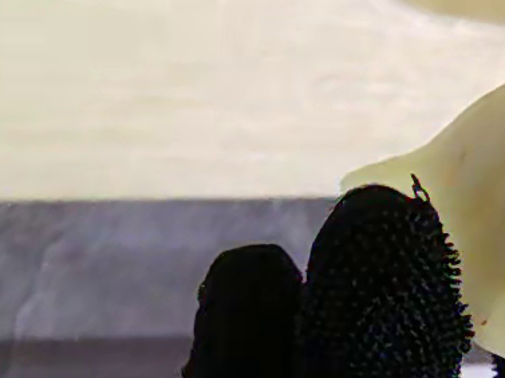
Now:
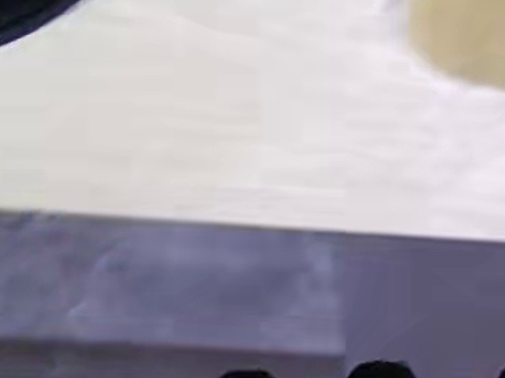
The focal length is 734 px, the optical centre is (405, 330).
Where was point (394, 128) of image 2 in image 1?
[357, 80]
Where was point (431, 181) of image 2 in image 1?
[408, 137]
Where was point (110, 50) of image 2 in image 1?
[7, 11]
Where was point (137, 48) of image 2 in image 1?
[38, 7]
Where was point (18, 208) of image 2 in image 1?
out of view
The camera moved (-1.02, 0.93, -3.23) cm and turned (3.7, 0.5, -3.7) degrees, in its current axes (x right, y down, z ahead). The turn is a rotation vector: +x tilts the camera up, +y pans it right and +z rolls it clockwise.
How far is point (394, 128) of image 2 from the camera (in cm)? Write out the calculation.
Match in image 1: (357, 80)
Lens distortion: small
Without the rotation = (357, 80) rotated by (-3.7, -0.5, 3.7) degrees = (366, 129)
Disparity in x = 366 - 394 = -28 px
Pixels from centre = 366 - 405 = -39 px
Depth = (focal length * move right - pixels from centre * move ahead) / disparity = (734 * (-1.02) - (-39) * (-3.23)) / (-28) = (-748.68 - 125.97) / (-28) = -874.65 / (-28) = 31.2 cm
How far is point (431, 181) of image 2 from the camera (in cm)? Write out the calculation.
Match in image 1: (408, 137)
Lens distortion: small
Without the rotation = (408, 137) rotated by (-3.7, -0.5, 3.7) degrees = (412, 187)
Disparity in x = 412 - 431 = -19 px
Pixels from centre = 412 - 405 = 7 px
Depth = (focal length * move right - pixels from centre * move ahead) / disparity = (734 * (-1.02) - 7 * (-3.23)) / (-19) = (-748.68 - (-22.61)) / (-19) = -726.07 / (-19) = 38.2 cm
